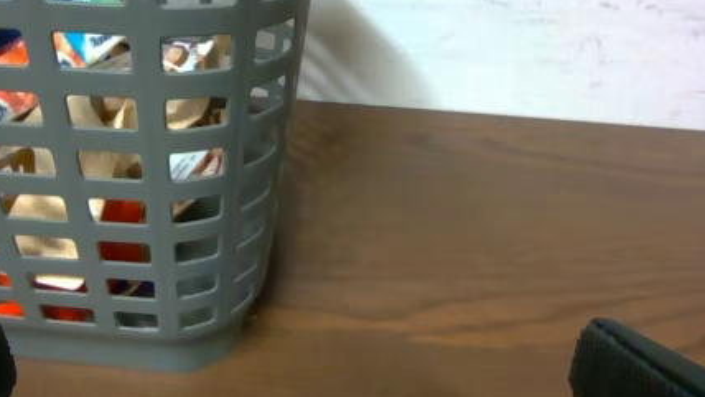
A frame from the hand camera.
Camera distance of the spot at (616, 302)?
38.6 cm
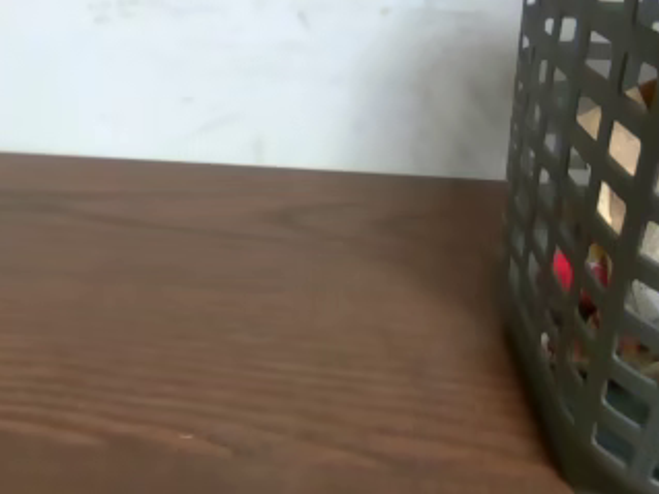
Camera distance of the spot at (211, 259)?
47.4 cm
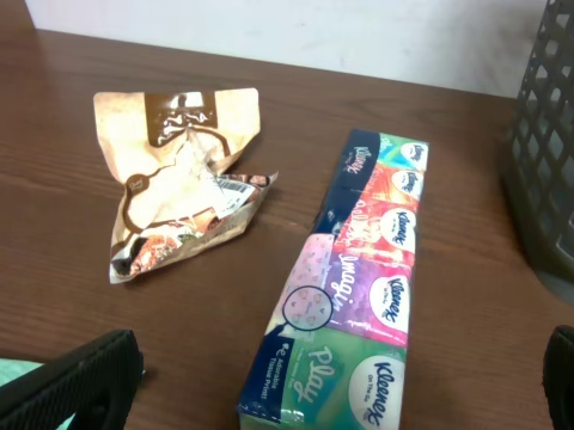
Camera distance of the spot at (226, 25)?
58.8 cm
